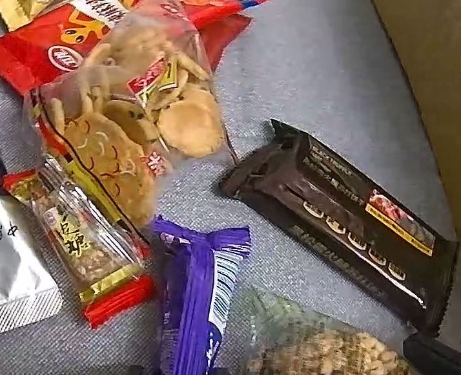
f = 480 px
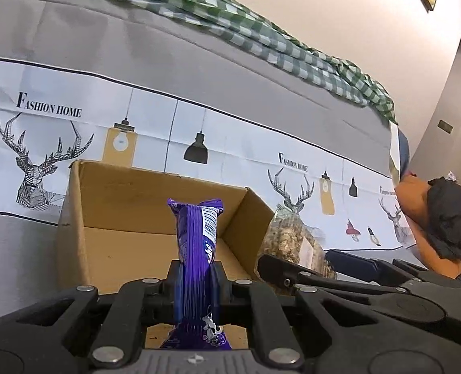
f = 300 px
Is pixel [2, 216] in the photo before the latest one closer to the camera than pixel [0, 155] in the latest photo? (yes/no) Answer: Yes.
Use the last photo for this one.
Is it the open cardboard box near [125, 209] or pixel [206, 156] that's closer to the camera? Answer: The open cardboard box near [125, 209].
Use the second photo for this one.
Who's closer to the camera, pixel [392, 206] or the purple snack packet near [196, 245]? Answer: The purple snack packet near [196, 245].
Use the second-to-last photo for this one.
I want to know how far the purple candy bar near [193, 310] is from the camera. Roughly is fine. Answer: 6 inches.
